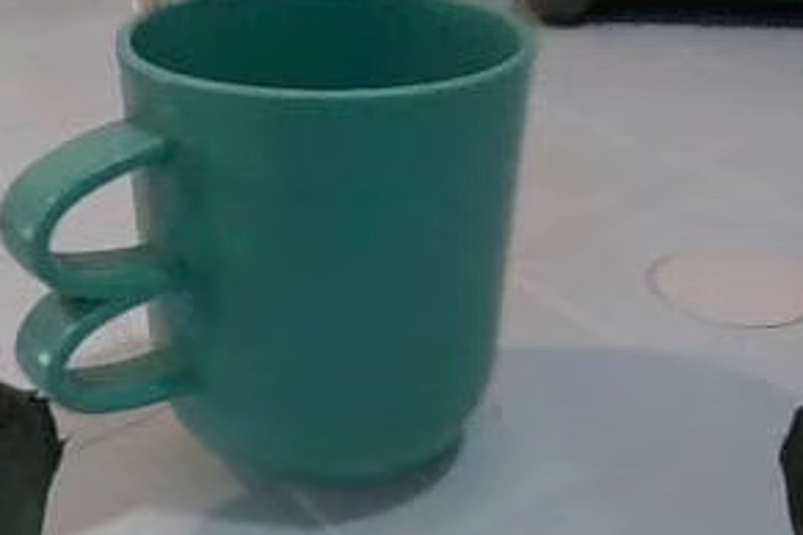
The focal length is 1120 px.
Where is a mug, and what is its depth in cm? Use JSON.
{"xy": [318, 216], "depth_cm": 19.6}
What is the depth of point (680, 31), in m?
0.55
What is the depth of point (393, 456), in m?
0.23
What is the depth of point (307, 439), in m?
0.23
